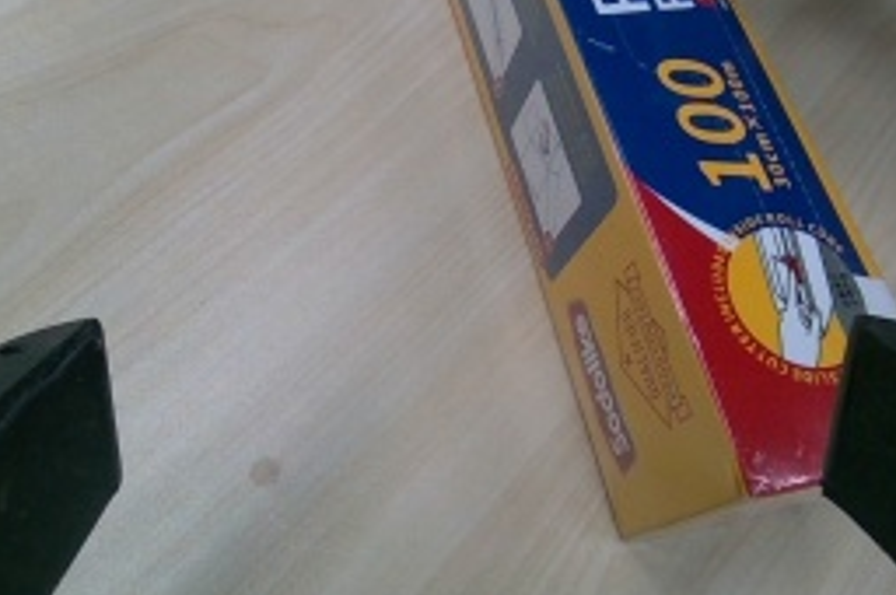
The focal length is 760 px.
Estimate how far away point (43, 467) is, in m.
0.076
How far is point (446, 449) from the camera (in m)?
0.181
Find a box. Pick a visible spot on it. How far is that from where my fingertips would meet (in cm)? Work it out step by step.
Where the fingertips would meet: at (460, 348), depth ≈ 11.4 cm
Box: at (712, 281), depth ≈ 14.8 cm
Forward = object depth - fingertip depth = 14.8 - 11.4 = 3.4 cm
Right of the fingertips ≈ 5.2 cm
Down from the fingertips ≈ -1.1 cm
Total distance = √(forward² + right² + down²) = √(3.4² + 5.2² + (-1.1)²) = 6.3 cm
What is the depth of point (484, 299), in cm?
20.1
